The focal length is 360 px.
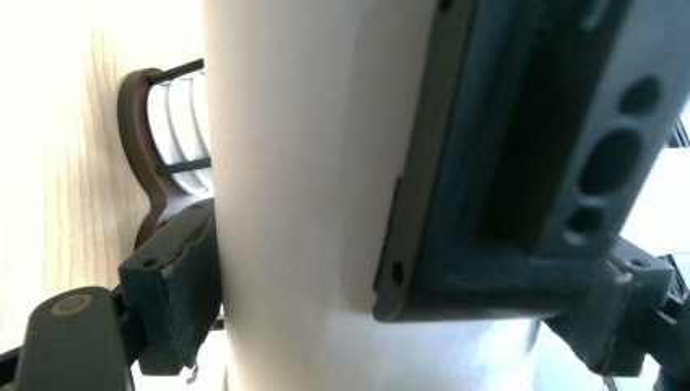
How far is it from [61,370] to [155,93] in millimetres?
226

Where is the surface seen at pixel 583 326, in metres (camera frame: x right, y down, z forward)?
(0.047, 0.026, 0.068)

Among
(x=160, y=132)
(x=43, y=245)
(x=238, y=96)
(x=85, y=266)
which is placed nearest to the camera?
(x=238, y=96)

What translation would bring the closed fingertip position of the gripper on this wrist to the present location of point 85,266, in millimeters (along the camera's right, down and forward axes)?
(-134, 28, 58)

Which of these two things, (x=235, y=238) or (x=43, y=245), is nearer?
(x=235, y=238)

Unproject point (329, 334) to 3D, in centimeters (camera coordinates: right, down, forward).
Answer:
(-0.2, 2.4, 6.0)

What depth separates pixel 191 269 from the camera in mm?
70

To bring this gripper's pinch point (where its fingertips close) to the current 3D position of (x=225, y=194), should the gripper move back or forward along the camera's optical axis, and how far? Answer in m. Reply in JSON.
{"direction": "back", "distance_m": 0.048}

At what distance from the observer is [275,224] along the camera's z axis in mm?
56

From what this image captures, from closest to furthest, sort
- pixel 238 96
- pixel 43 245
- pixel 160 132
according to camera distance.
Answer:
pixel 238 96, pixel 43 245, pixel 160 132

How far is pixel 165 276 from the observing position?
0.203ft

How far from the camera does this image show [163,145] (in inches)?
9.00

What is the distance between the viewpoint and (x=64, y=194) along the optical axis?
0.547ft

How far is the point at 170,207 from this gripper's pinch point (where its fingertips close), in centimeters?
18.3

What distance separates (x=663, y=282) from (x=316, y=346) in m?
0.063

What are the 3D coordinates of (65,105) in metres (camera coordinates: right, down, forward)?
(-0.142, -0.046, 0.179)

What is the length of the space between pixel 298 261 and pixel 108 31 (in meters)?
0.254

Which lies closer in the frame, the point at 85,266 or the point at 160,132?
the point at 85,266

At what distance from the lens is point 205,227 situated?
0.260 ft

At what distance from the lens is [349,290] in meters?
0.057

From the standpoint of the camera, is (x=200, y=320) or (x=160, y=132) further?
(x=160, y=132)

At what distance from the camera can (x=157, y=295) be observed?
62mm

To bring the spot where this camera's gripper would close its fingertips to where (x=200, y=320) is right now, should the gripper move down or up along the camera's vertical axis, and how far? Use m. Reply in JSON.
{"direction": "down", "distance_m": 0.020}

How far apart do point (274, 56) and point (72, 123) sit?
186 millimetres

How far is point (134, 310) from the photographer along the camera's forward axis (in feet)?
0.205

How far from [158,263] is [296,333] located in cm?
2.8

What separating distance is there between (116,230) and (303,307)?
0.185 meters
